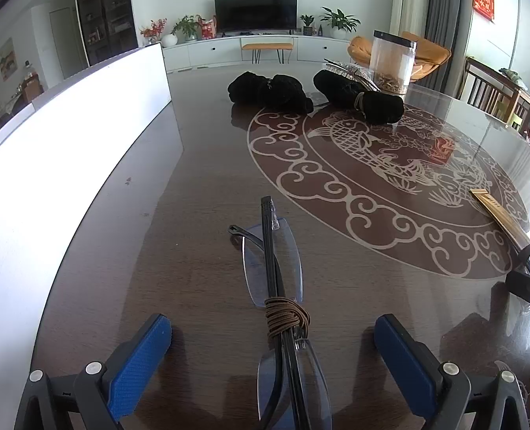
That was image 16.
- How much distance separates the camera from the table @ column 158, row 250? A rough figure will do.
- about 0.15 metres
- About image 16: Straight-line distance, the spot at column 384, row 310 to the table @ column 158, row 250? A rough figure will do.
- about 0.14 metres
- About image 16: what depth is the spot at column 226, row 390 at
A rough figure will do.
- about 0.09 metres
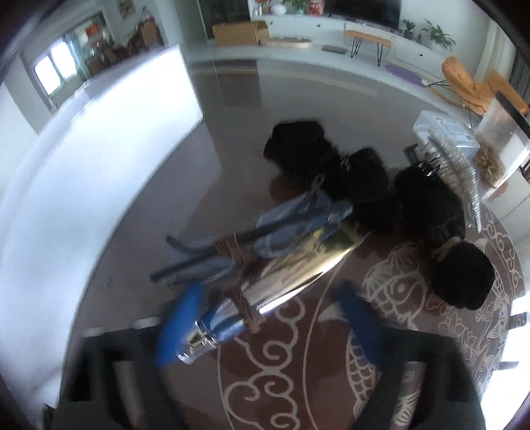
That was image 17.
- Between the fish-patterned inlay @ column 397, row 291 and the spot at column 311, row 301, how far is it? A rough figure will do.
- about 0.06 metres
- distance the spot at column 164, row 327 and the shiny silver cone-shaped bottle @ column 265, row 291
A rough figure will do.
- about 0.06 metres
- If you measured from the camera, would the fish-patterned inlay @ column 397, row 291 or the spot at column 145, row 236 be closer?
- the fish-patterned inlay @ column 397, row 291
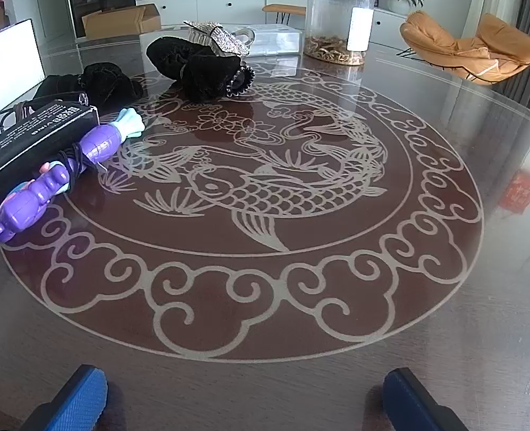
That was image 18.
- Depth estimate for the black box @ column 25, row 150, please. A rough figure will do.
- about 0.16 metres
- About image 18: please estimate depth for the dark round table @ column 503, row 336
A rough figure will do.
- about 0.12 metres
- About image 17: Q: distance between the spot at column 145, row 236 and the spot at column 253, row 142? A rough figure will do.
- about 0.13 metres
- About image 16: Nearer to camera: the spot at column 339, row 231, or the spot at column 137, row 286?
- the spot at column 137, row 286
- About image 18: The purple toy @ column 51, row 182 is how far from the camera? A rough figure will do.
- about 0.14 metres
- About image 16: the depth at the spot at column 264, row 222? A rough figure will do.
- about 0.15 metres
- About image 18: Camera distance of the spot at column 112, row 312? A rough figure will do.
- about 0.12 metres
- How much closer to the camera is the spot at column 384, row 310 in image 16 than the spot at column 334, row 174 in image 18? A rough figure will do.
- 0.09 metres
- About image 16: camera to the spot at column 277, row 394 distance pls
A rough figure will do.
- about 0.09 metres
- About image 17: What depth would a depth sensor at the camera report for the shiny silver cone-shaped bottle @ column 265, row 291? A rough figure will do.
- about 0.11 metres
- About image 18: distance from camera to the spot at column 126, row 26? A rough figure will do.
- about 2.29 metres
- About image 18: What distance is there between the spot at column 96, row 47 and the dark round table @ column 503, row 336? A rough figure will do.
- about 0.66 metres
